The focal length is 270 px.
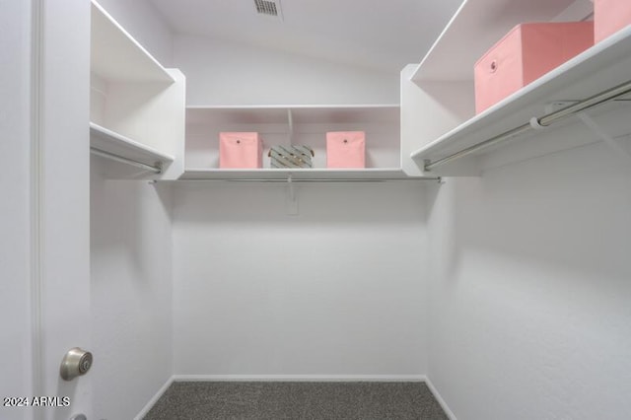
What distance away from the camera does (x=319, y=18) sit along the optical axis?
1677mm

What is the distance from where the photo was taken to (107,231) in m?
1.48

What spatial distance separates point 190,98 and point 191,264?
135 cm

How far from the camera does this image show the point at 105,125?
155cm

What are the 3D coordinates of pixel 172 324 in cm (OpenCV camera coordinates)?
(-114, 92, 216)

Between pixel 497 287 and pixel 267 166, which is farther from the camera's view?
pixel 267 166

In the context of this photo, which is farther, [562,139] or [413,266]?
[413,266]

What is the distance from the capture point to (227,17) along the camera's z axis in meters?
1.87

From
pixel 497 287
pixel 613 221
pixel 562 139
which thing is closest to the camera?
pixel 613 221

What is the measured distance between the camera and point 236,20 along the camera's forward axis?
6.21 ft

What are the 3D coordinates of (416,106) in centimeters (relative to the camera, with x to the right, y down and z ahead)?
(57, -58, 152)

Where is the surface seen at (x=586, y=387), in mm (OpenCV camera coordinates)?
(907, 597, 909)

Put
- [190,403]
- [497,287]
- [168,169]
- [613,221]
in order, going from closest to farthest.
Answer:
1. [613,221]
2. [497,287]
3. [168,169]
4. [190,403]

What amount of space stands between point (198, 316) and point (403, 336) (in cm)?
165

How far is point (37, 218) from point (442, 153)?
1.50m

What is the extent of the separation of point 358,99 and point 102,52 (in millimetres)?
1658

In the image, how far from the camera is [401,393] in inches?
78.5

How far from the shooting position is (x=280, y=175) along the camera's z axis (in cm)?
194

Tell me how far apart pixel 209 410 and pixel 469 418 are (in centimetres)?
163

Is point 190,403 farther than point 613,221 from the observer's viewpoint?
Yes

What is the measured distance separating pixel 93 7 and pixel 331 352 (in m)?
2.40

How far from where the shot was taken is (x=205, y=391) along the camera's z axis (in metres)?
2.02

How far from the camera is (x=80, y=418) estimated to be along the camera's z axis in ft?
1.80
